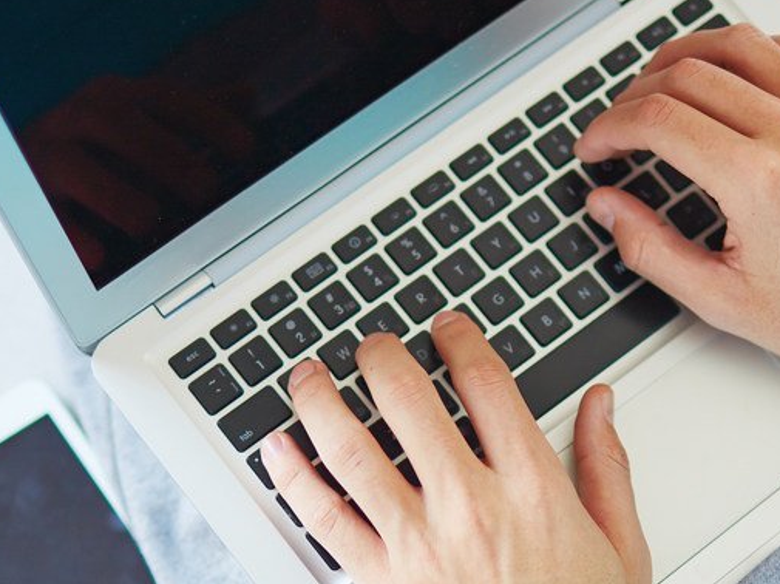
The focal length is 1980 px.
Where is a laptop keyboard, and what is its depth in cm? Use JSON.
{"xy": [468, 266], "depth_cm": 77.1}
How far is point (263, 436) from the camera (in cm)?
74.7
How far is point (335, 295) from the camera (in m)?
0.759
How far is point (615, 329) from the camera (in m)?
0.784
